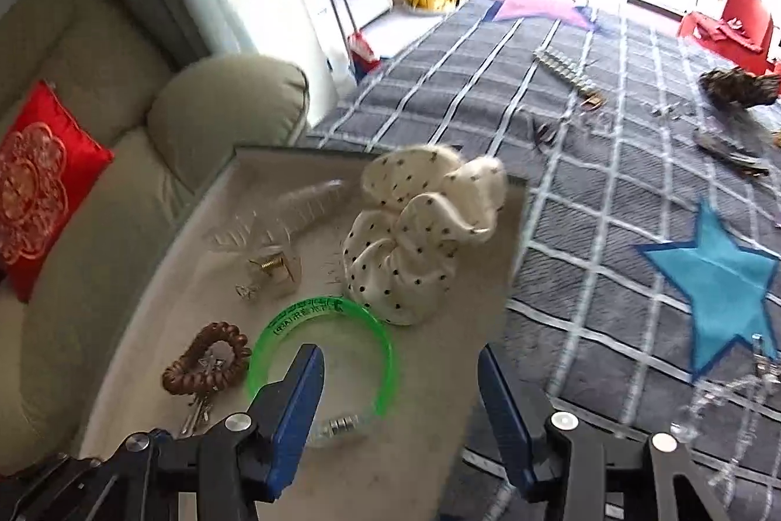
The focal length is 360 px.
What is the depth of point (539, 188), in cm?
21.3
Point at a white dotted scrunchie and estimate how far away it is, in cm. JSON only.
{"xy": [436, 204], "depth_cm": 14.8}
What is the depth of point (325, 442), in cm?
15.5
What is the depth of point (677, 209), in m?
0.186
